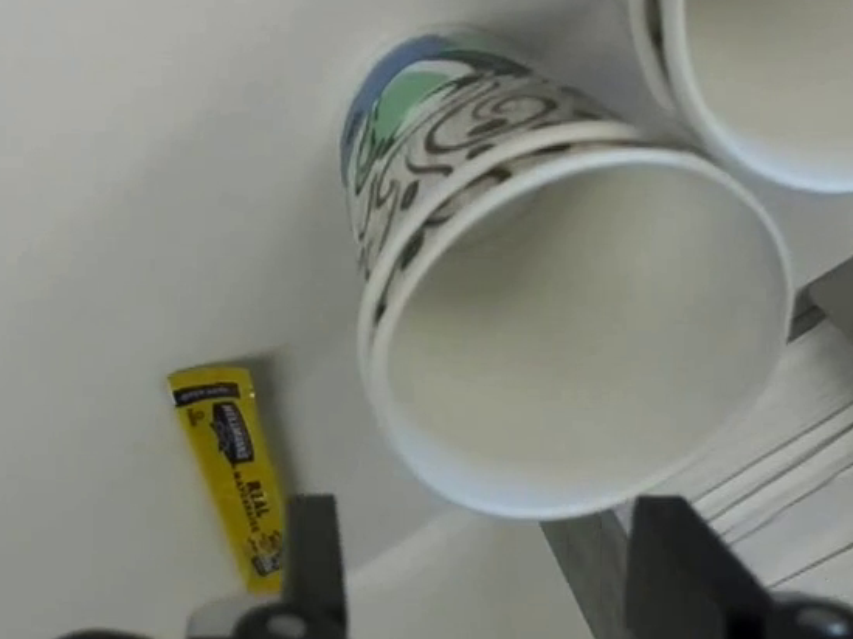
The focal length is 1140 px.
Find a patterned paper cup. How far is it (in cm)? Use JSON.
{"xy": [571, 326], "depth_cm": 27.8}
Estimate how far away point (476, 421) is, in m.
0.27
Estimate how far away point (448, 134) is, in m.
0.25
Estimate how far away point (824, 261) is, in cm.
38.5
